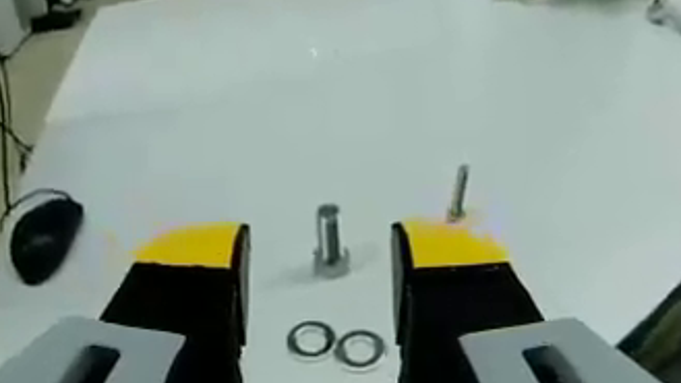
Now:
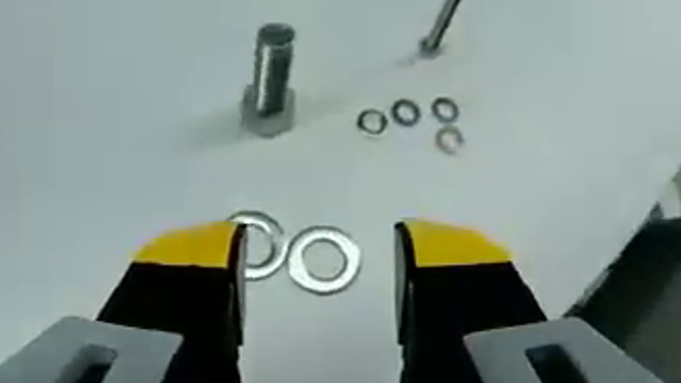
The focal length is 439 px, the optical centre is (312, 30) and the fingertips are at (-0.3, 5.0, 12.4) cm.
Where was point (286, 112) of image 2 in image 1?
[343, 261]
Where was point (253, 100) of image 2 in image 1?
[320, 254]
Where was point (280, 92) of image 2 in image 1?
[336, 248]
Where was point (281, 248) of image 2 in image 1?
[331, 345]
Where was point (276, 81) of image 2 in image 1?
[332, 241]
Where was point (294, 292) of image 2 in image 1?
[338, 373]
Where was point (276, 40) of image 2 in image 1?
[328, 214]
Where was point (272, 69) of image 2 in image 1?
[328, 233]
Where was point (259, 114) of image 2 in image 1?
[324, 263]
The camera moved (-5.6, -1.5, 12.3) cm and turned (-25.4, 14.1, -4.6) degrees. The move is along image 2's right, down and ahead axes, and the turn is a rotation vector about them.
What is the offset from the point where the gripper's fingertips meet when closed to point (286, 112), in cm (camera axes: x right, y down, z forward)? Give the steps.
Match in image 1: (343, 261)
Lens distortion: too large to triangulate
Depth ≈ 24.6 cm
Right of the camera = (x − centre x) × depth / focal length = (286 − 312) × 24.6 / 439 = -1.5 cm
Down from the camera = (y − centre y) × depth / focal length = (112 − 30) × 24.6 / 439 = 4.6 cm
From the fingertips = (right, down, depth) − fingertips = (-1.5, 4.6, 24.6) − (-0.3, 5.0, 12.4) = (-1.2, -0.4, 12.2) cm
Would closing now pinch that exact spot? no
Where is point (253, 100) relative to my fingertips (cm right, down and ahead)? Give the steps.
Match in image 1: (320, 254)
Lens distortion: too large to triangulate
Depth ≈ 23.5 cm
Right of the camera = (x − centre x) × depth / focal length = (253 − 312) × 23.5 / 439 = -3.2 cm
Down from the camera = (y − centre y) × depth / focal length = (100 − 30) × 23.5 / 439 = 3.7 cm
From the fingertips = (right, down, depth) − fingertips = (-3.2, 3.7, 23.5) − (-0.3, 5.0, 12.4) = (-2.9, -1.3, 11.1) cm
Would closing now pinch that exact spot? no
